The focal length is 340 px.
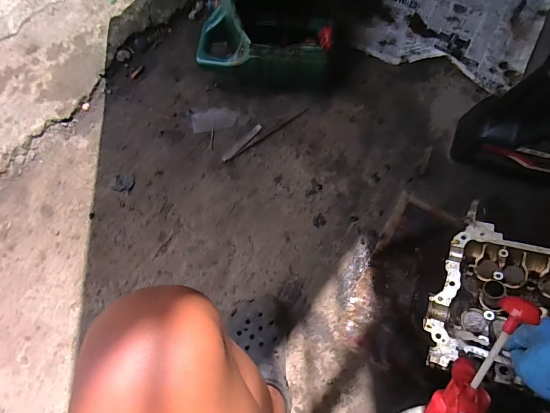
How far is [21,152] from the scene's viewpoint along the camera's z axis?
717mm

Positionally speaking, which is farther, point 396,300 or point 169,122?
point 169,122

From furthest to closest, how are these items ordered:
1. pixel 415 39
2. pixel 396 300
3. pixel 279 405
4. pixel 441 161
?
pixel 415 39 → pixel 441 161 → pixel 396 300 → pixel 279 405

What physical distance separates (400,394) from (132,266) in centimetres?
53.5

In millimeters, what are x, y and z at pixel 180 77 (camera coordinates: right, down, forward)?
(-209, -287, 754)

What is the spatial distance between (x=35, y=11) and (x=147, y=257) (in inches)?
25.40

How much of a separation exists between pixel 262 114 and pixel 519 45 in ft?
1.95

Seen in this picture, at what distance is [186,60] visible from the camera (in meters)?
0.77

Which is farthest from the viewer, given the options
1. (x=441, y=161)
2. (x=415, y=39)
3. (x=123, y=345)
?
(x=415, y=39)

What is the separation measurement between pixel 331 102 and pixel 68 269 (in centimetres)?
62.2

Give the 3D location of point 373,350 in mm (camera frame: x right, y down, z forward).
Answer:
(177, 258, 605)

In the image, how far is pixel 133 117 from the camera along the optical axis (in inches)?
28.59

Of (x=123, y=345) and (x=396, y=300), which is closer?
(x=123, y=345)

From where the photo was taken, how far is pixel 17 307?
62.4 centimetres

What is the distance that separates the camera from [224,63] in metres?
0.67

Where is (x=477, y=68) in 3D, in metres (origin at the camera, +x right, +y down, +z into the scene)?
(0.446, -0.304, 0.745)

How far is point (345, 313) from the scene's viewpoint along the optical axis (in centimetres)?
61.8

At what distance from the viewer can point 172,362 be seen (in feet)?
0.62

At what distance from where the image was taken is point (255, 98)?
0.73m

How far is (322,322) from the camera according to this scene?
0.62 m

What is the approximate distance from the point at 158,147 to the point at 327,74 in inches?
14.81

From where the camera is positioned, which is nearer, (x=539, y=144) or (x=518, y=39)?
(x=539, y=144)

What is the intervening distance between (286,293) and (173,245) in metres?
0.23
